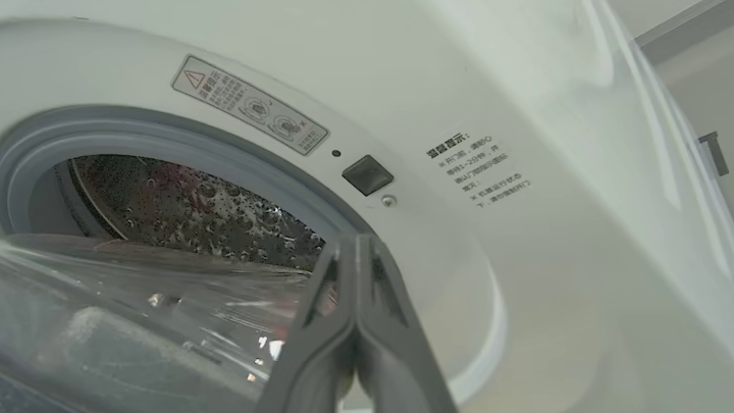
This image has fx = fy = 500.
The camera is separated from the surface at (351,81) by eighteen centimetres.
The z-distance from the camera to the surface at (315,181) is twenty-two centimetres.
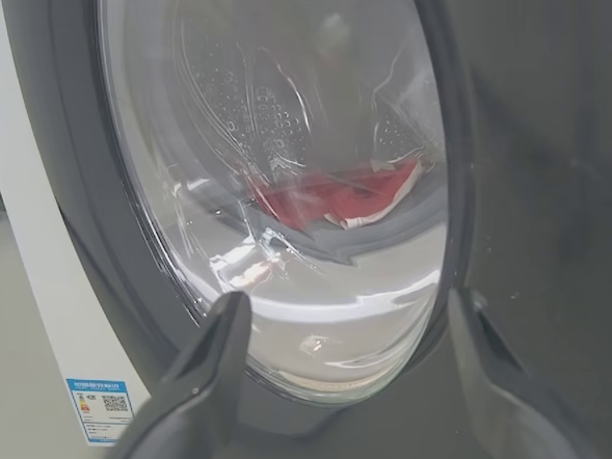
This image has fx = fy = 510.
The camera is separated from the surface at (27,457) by sixty centimetres.
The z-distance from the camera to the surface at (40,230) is forty-five centimetres.
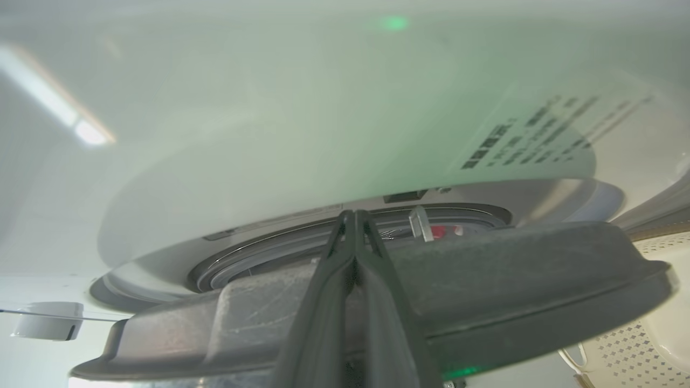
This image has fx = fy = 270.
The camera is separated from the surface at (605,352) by thirty-seven centimetres.
